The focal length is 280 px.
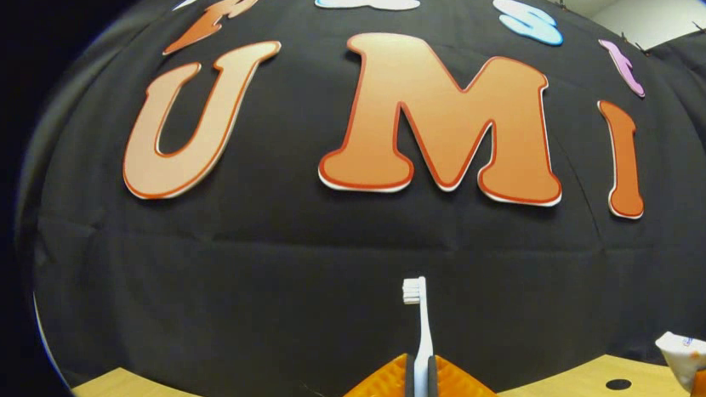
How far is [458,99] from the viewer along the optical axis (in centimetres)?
36.9

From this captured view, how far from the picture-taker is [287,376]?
30.6 centimetres

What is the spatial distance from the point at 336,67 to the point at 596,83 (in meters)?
0.633

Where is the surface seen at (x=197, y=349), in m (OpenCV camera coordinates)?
(-0.257, 0.238, 0.305)

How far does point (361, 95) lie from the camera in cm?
36.9

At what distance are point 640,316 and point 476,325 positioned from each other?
0.562 metres

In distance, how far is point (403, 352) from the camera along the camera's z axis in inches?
12.53

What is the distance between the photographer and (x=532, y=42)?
439mm

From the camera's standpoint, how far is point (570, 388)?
258 mm

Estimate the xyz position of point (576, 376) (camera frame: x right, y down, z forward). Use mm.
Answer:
(433, 403, 290)

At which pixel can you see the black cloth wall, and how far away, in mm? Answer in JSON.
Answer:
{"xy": [296, 264], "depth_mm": 333}

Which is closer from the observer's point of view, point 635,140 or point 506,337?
point 506,337

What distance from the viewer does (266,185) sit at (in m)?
0.348

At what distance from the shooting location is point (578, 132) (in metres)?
0.385

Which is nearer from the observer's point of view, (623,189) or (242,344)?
(242,344)

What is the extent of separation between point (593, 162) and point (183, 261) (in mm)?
737

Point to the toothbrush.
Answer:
(425, 345)

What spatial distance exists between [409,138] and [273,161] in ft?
0.608
